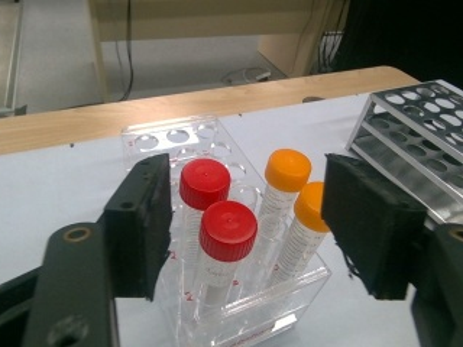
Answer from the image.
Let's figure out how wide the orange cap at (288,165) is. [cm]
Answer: 1.9 centimetres.
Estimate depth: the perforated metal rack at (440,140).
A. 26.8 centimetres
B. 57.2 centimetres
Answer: A.
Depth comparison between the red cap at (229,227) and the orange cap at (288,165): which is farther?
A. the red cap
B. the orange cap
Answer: B.
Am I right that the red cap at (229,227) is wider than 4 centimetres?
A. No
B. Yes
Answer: A.
